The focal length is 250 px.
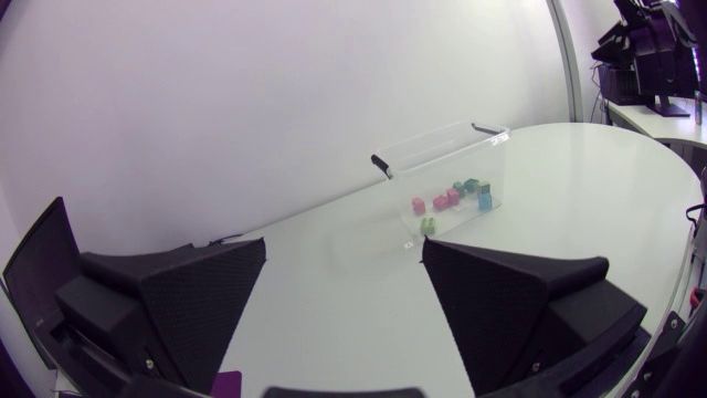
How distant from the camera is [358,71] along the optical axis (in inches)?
29.50

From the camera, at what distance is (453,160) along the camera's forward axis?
416 mm

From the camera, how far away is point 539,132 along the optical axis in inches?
30.07

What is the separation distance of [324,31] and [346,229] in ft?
1.98

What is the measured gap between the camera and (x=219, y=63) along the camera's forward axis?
0.66 metres

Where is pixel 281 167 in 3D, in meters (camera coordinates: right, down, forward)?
(-0.202, -0.042, 0.799)

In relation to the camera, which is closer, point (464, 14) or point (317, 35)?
point (317, 35)

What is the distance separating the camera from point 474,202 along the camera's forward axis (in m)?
0.49

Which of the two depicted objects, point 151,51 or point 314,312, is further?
point 151,51

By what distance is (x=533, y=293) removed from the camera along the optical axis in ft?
0.13

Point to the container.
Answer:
[447,149]

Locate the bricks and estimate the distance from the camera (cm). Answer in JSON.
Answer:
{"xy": [452, 197], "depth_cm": 46.7}

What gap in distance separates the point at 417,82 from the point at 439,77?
0.10 metres

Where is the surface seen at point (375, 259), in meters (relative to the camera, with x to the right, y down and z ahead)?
(0.067, 0.166, 0.507)

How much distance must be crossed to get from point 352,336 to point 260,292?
0.888 ft

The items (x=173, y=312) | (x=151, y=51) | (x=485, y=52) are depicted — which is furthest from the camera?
(x=485, y=52)

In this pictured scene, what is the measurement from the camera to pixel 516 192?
51.5 centimetres

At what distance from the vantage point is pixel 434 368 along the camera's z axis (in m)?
0.25

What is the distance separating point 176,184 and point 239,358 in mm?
643
